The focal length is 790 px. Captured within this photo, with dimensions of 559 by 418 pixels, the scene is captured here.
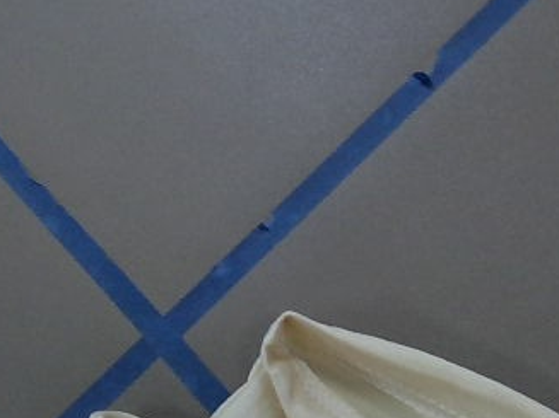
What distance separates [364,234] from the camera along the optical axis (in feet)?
0.885

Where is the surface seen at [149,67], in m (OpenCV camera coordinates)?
(-0.050, -0.054, 0.306)

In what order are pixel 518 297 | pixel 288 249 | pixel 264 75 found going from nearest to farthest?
1. pixel 518 297
2. pixel 288 249
3. pixel 264 75

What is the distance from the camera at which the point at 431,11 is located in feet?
0.947

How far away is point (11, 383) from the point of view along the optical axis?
281 millimetres

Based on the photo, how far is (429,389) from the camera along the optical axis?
0.776 feet

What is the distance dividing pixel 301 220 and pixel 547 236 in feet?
0.265

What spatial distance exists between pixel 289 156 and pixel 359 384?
8.7cm

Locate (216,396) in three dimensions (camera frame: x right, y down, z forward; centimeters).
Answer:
(-2.1, 6.4, 26.4)

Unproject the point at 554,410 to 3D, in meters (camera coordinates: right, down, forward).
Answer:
(0.085, 0.062, 0.241)

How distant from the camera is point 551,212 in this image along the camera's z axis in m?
0.259

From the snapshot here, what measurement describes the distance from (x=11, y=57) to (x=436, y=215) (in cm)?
18.1

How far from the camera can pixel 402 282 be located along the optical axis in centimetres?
26.2

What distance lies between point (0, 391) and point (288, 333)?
0.367ft

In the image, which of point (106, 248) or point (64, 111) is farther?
point (64, 111)

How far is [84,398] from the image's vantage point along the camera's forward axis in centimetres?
27.3

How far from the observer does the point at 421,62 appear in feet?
0.931

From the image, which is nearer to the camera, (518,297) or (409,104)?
(518,297)

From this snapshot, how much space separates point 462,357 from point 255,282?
0.074 meters

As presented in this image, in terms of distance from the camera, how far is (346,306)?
264 millimetres

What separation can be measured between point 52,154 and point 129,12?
6.3 centimetres

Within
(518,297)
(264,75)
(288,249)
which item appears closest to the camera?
(518,297)

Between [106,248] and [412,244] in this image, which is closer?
[412,244]
